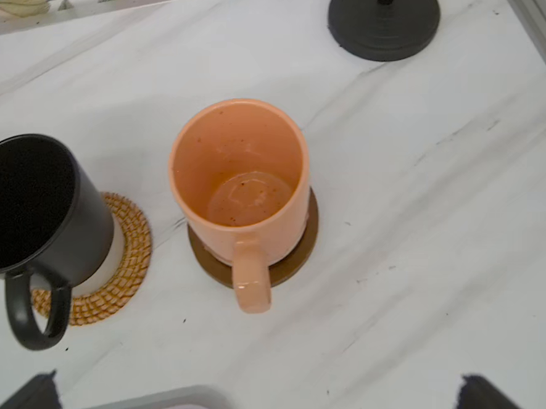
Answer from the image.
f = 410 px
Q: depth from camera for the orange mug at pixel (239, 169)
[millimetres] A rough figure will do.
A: 337
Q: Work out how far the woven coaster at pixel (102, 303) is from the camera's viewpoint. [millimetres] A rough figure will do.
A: 331
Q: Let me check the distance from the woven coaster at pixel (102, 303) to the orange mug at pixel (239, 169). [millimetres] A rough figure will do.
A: 148
